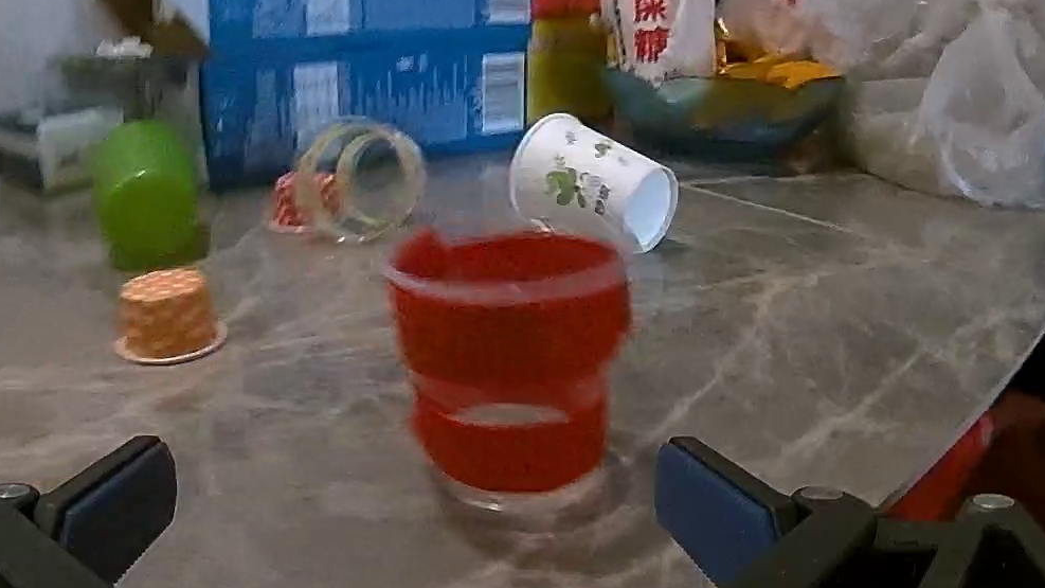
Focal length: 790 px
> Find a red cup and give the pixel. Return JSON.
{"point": [506, 361]}
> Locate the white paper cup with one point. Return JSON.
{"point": [591, 178]}
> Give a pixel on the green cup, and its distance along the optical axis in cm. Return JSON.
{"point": [146, 192], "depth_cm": 42}
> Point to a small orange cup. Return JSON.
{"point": [167, 316]}
